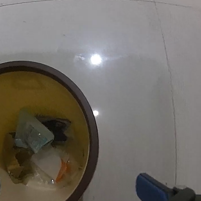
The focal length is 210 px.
To grasp the pale blue packet @ x=34, y=135, the gripper must open about 8.2 centimeters.
In terms of distance to the camera, between the pale blue packet @ x=34, y=135 and the round bin @ x=20, y=85 the larger belongs to the pale blue packet.
The distance from the round bin @ x=20, y=85 to the white wrapper @ x=47, y=163 is 22.6 centimeters.
